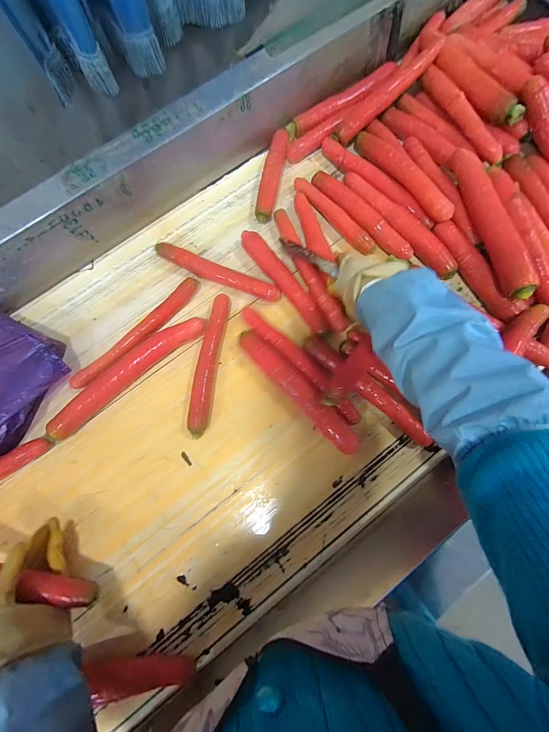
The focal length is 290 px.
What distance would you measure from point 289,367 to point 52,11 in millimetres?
1199

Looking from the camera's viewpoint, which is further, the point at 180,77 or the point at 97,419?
the point at 180,77

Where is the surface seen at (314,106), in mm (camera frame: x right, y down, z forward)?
(79, -521, 578)

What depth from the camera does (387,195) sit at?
526 millimetres

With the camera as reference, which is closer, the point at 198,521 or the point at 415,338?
the point at 415,338

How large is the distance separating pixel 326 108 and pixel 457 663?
790 mm

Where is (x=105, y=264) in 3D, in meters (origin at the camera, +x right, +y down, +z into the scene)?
(-0.327, -0.196, 0.556)

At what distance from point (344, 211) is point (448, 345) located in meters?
0.356

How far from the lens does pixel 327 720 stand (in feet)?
0.571

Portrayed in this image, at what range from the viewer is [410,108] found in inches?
22.45

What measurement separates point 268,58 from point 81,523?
0.846 m

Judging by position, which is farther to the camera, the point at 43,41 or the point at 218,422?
the point at 43,41

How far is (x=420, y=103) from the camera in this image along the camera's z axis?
0.570 m

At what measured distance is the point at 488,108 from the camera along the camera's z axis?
54.0 centimetres

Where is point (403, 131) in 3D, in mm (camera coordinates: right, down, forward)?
(257, -467, 573)

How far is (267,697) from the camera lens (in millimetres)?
202

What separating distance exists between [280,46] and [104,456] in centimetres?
77.3

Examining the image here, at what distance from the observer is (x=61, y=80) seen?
906mm

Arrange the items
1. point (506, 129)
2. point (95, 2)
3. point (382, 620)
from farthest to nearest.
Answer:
point (95, 2) → point (506, 129) → point (382, 620)

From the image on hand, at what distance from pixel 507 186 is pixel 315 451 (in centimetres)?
54.6

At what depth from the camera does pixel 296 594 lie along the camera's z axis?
1.374ft

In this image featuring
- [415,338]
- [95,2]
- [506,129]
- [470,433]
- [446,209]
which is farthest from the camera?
[95,2]

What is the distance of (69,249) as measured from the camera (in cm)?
51.5
